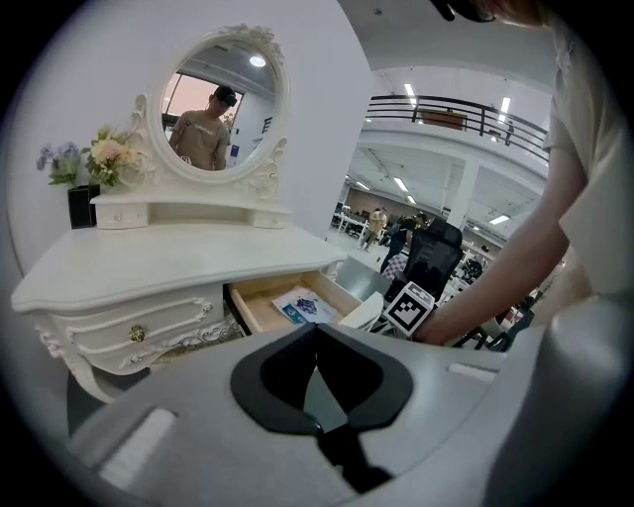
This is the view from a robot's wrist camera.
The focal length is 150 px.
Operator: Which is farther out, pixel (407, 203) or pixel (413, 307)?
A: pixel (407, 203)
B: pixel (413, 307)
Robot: A
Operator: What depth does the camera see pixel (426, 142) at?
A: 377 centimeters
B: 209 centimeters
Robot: B
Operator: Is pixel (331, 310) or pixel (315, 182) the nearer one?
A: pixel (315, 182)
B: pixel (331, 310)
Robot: B
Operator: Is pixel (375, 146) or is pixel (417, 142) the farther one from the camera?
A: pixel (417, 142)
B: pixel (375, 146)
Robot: B
